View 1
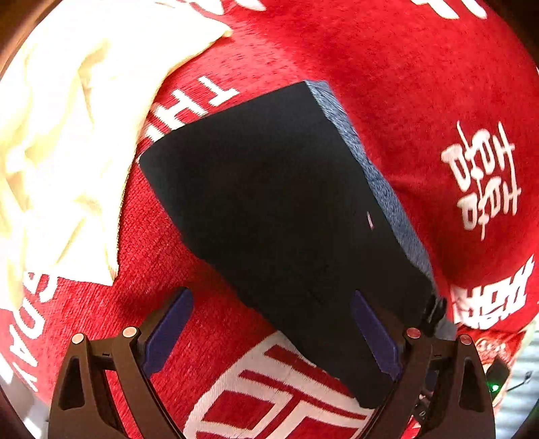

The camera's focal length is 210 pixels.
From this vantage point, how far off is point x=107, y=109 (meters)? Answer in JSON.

{"value_m": 0.106}

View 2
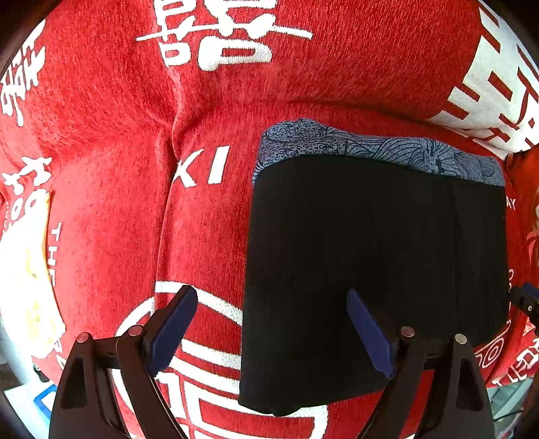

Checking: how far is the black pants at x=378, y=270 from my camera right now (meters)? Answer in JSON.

{"value_m": 0.116}

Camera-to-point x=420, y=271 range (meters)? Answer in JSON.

{"value_m": 0.116}

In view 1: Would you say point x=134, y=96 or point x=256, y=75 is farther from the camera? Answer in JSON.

{"value": "point x=256, y=75"}

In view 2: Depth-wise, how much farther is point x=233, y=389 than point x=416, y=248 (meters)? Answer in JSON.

{"value_m": 0.040}

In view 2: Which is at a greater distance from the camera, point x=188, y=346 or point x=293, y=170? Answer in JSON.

{"value": "point x=188, y=346"}

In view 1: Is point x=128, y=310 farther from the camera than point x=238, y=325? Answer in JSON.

{"value": false}

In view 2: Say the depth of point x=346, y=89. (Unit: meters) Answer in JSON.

{"value_m": 0.172}

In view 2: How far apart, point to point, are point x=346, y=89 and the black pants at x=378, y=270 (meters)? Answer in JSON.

{"value_m": 0.182}

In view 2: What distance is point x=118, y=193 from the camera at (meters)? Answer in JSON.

{"value_m": 0.227}

